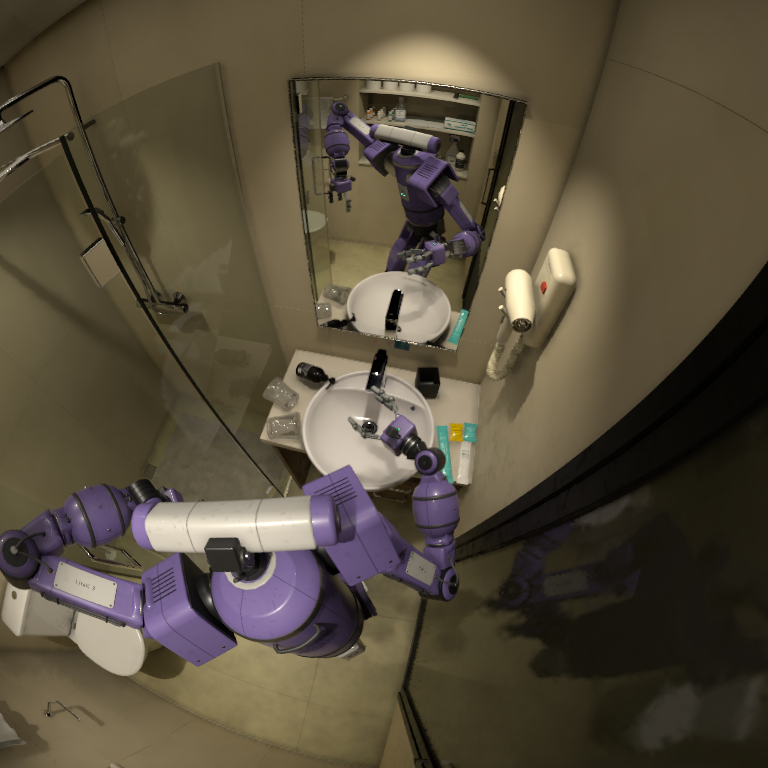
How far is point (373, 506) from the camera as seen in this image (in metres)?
0.568

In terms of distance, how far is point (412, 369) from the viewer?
4.765ft

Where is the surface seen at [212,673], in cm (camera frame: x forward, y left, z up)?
(133.1, 93.8, -158.4)

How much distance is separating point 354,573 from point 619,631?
1.461 ft

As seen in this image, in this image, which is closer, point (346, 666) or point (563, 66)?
point (563, 66)

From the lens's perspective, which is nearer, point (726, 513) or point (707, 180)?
point (726, 513)

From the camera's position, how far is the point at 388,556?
0.592m

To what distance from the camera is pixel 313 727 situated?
122.1cm

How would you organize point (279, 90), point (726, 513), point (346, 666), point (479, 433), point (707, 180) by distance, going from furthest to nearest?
1. point (346, 666)
2. point (479, 433)
3. point (279, 90)
4. point (707, 180)
5. point (726, 513)

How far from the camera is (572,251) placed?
2.084 ft

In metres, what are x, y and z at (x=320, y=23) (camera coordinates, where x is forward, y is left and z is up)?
(0.465, 0.133, 0.758)

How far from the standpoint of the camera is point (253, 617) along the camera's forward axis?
1.491 ft

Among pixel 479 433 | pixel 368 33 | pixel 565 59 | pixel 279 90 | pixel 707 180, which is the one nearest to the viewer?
pixel 707 180

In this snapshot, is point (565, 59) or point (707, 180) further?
point (565, 59)

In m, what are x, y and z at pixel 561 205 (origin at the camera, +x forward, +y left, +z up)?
(0.713, -0.429, 0.432)

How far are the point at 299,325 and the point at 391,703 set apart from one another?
1928 mm

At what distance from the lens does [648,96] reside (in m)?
0.301

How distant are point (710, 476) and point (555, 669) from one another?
36.2cm

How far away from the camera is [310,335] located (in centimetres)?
140.0

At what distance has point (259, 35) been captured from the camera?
0.487 m

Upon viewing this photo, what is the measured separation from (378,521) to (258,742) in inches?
73.83

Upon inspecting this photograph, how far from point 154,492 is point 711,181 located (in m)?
1.055

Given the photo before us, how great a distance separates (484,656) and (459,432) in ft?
2.673
